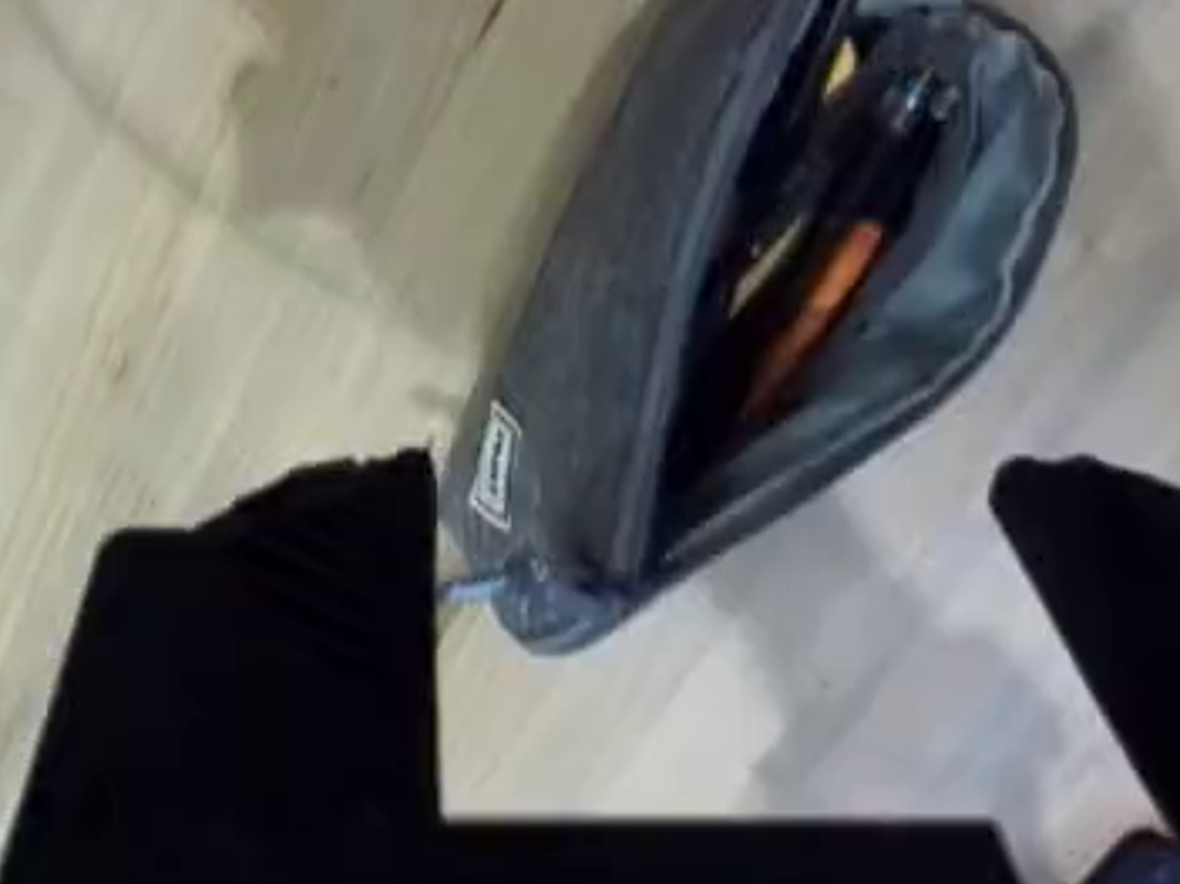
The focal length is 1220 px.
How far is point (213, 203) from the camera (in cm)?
39.3
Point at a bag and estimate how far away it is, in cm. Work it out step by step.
Position in the image: (590, 526)
Edge pixels: (562, 221), (947, 399)
Span in pixels = √((947 − 562)² + (399 − 221)²) = 424 px
Real span ≈ 12.3 cm
Distance = focal length × real span ÷ span in pixels = 1220 × 12.3 ÷ 424 = 35.4 cm
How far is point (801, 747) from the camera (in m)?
0.474
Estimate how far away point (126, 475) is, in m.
0.427
